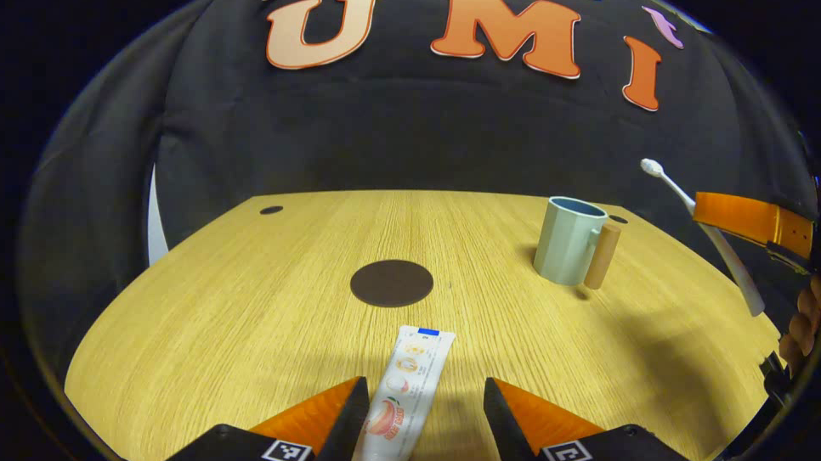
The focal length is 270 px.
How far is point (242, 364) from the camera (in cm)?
19.1
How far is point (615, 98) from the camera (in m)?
0.465
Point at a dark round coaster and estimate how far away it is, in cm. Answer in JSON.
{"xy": [390, 282], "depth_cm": 31.6}
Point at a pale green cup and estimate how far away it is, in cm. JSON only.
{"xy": [575, 218], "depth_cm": 27.6}
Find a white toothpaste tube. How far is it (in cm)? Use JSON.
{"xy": [402, 396], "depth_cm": 17.1}
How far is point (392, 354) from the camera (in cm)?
21.0
